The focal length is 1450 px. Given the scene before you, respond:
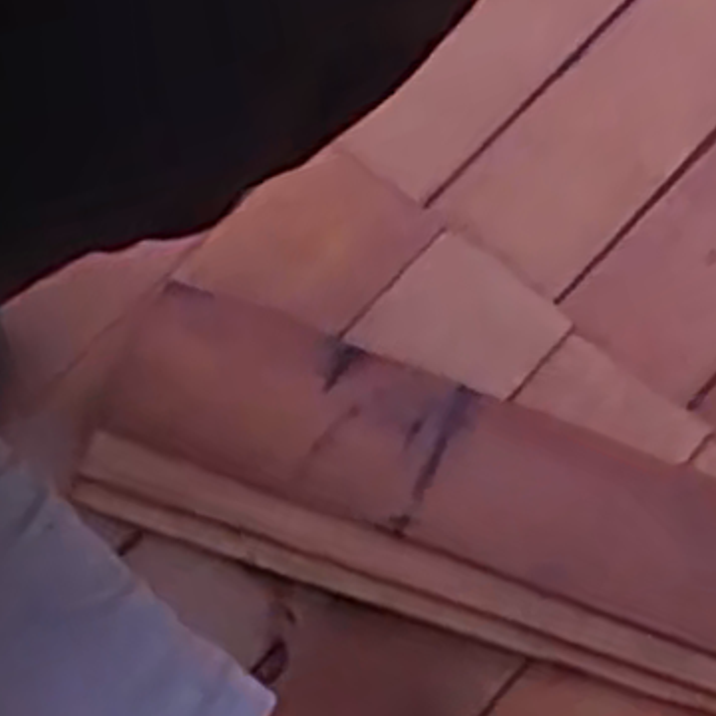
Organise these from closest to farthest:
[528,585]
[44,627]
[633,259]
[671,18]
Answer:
[44,627], [528,585], [633,259], [671,18]

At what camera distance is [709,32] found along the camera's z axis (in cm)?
79.9

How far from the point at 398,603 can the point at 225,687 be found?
247 millimetres

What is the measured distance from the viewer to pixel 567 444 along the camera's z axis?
655 mm

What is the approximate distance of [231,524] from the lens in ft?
2.111

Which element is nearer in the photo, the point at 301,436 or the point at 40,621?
the point at 40,621

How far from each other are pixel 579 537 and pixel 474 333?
0.419 feet

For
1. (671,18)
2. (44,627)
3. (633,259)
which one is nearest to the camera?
(44,627)

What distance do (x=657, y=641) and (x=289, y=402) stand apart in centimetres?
19.7

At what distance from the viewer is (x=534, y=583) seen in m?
0.638

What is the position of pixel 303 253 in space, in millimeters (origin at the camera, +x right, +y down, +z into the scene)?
(-27, -51, 734)

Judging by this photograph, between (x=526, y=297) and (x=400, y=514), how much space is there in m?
0.134

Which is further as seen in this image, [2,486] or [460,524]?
[460,524]

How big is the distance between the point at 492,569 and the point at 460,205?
0.193 metres

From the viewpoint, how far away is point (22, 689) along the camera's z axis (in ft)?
1.220

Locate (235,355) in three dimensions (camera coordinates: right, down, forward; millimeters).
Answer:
(-56, -1, 671)

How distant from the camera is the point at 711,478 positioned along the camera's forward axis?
66.8 centimetres

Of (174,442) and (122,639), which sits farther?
(174,442)

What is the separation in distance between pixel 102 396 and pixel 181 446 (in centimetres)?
4.3

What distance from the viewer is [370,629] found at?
0.633m

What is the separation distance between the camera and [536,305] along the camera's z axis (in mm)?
707

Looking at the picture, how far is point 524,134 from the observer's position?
753 mm

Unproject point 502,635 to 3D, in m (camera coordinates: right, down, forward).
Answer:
(0.064, 0.124, 0.637)
